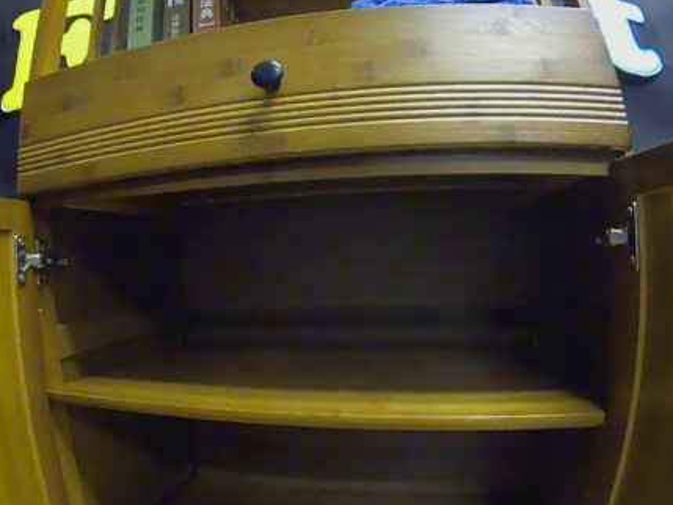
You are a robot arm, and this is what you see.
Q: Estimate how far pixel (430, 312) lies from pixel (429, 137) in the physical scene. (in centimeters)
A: 39.6 cm
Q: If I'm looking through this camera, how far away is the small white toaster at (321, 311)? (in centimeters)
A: small white toaster not visible
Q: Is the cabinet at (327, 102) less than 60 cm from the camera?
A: yes
